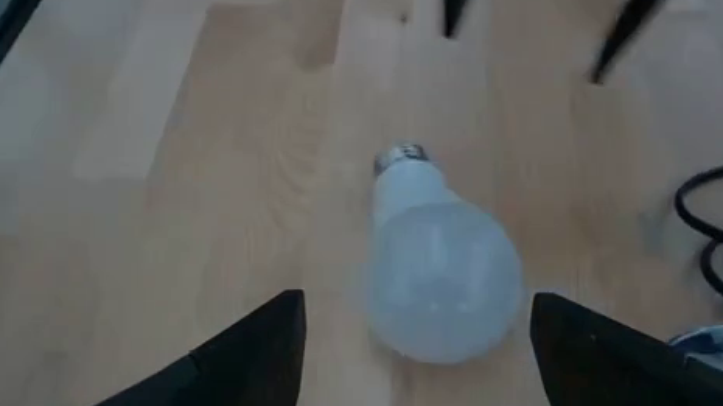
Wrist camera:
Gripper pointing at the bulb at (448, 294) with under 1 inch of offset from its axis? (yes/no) no
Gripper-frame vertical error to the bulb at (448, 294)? down: 3.2 cm
